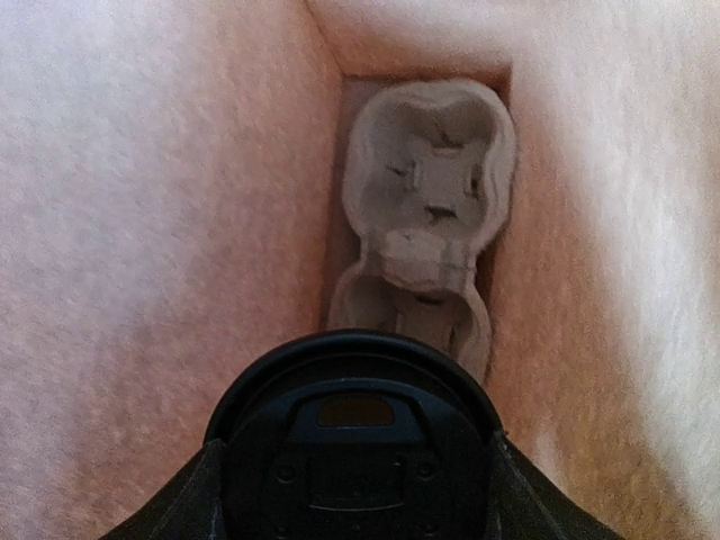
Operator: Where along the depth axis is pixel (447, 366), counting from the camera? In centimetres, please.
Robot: 9.7 centimetres
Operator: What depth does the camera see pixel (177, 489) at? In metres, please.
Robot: 0.068 metres
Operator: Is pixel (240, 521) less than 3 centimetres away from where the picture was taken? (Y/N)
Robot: N
